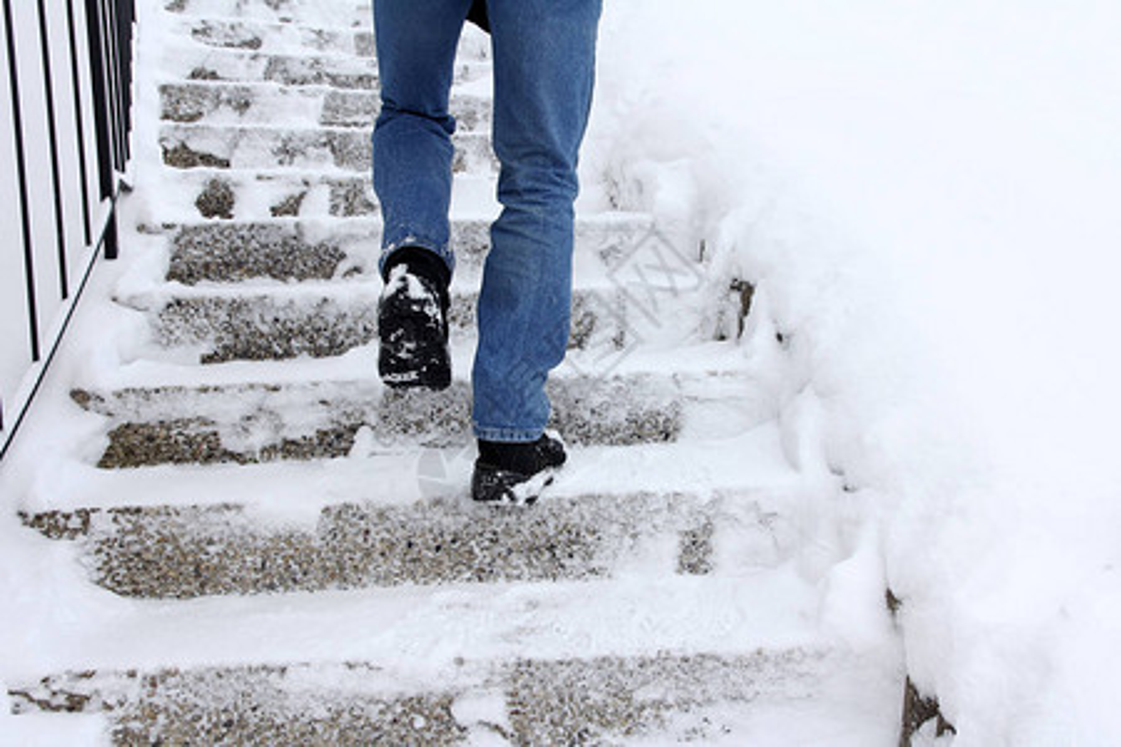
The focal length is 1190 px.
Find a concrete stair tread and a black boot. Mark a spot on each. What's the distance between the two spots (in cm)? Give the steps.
Concrete stair tread: at (414, 546), depth ≈ 193.9 cm
Black boot: at (414, 319), depth ≈ 184.7 cm
Difference in the image plane ≈ 36.7 cm
Depth difference = 193.9 - 184.7 = 9.2 cm
Straight-line distance = √(difference in the image plane² + depth difference²) = √(36.7² + 9.2²) = 37.8 cm
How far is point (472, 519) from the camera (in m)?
1.946
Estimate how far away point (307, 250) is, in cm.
244.5
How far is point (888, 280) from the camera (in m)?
2.118
